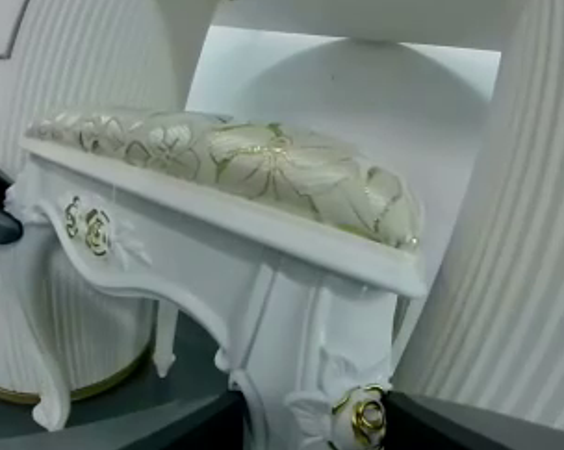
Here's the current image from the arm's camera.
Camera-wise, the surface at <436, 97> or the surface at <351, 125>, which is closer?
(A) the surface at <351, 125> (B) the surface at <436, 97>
(B)

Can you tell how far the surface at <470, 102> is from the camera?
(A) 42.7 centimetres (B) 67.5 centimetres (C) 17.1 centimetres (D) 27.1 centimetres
(A)

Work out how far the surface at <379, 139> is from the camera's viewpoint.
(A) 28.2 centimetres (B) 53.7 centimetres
(B)

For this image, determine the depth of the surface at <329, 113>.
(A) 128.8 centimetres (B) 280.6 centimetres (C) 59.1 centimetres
(C)

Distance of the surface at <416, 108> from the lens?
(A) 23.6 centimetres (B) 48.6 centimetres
(B)

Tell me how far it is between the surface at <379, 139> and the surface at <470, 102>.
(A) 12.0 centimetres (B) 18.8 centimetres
(B)

